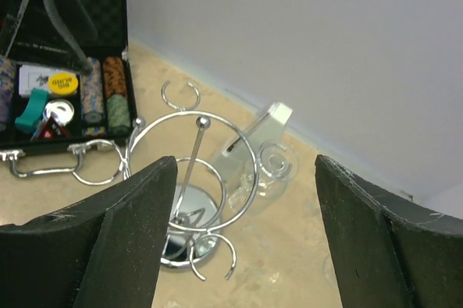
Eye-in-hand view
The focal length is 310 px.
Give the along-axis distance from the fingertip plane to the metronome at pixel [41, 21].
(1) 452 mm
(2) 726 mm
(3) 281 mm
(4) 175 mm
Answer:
4
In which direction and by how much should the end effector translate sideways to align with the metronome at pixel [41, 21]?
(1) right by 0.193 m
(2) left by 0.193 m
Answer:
2
